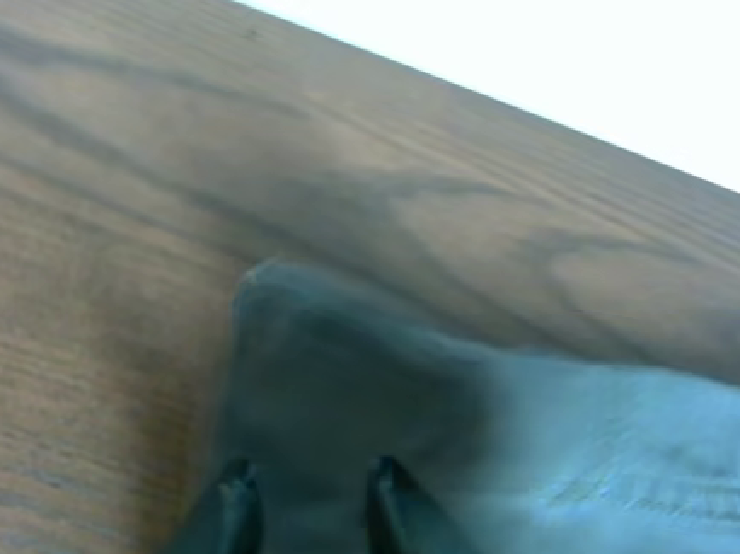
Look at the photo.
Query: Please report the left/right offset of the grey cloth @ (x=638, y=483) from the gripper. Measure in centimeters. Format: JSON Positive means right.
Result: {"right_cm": 13.8}
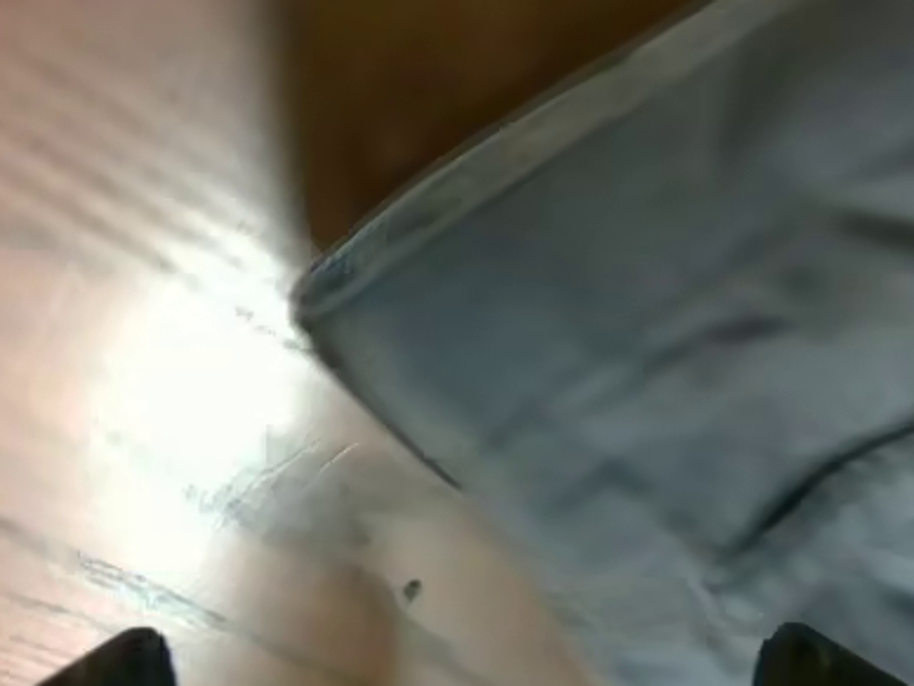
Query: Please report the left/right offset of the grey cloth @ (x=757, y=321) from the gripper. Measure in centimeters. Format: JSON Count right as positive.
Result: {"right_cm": 6.4}
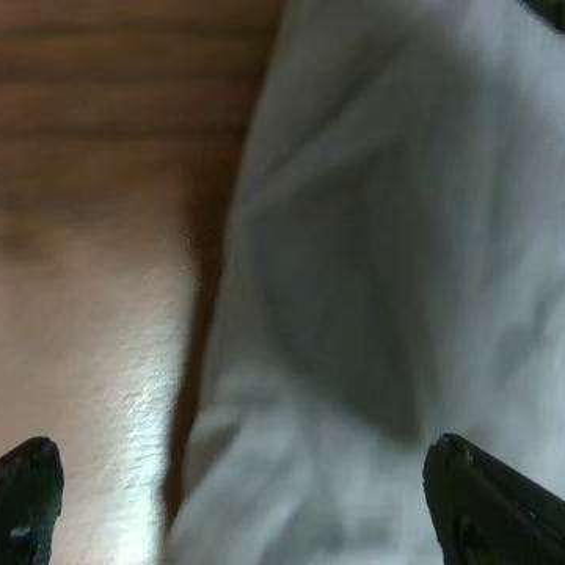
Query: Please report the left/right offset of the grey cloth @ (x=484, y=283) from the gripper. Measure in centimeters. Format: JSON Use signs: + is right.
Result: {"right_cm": 7.6}
